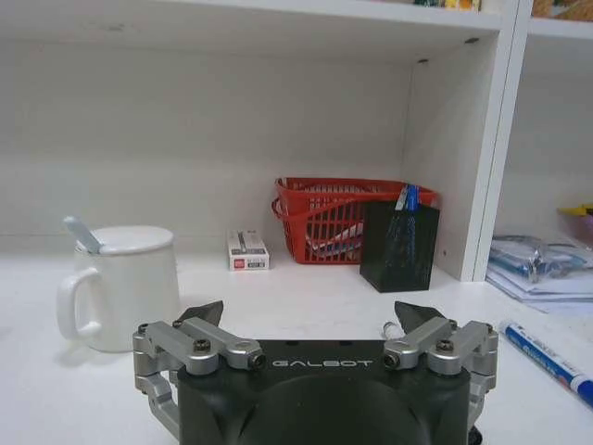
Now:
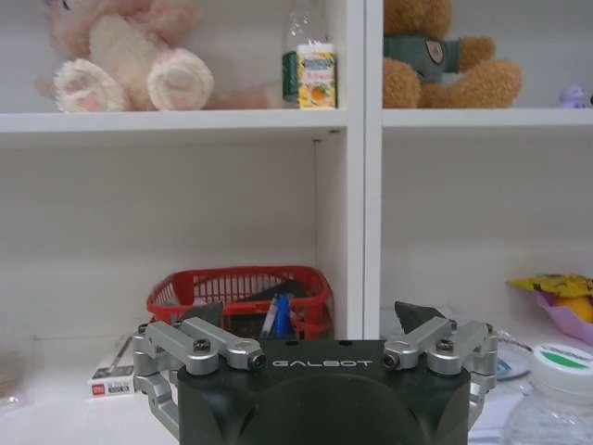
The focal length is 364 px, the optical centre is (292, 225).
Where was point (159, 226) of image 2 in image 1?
[265, 134]
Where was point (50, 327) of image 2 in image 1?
[155, 225]
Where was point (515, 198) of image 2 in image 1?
[577, 133]
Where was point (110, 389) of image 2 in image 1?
[249, 264]
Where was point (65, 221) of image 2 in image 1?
[177, 122]
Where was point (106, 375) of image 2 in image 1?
[243, 253]
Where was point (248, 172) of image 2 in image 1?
[350, 89]
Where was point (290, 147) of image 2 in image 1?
[390, 68]
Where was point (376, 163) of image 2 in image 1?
[517, 66]
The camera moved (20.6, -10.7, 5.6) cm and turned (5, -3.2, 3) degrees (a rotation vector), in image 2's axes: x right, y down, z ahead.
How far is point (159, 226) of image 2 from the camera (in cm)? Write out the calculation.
In image 1: (265, 134)
Lens distortion: small
Corrected for the turn = (265, 134) rotated by (-5, 3.2, -3) degrees = (282, 168)
Parallax in x = 282 − 159 = 123 px
Pixels from centre = 282 − 292 = -10 px
Depth = (focal length × move right − pixels from centre × move ahead) / parallax = (364 × 20.6 − (-10) × 5.6) / 123 = (7498.4 − (-56)) / 123 = 7554.4 / 123 = 61.4 cm
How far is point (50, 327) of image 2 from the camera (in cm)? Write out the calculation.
In image 1: (155, 225)
Lens distortion: small
Corrected for the turn = (155, 225) rotated by (-5, 3.2, -3) degrees = (178, 263)
Parallax in x = 178 − 50 = 128 px
Pixels from centre = 178 − 292 = -114 px
Depth = (focal length × move right − pixels from centre × move ahead) / parallax = (364 × 20.6 − (-114) × 5.6) / 128 = (7498.4 − (-638.4)) / 128 = 8136.8 / 128 = 63.6 cm
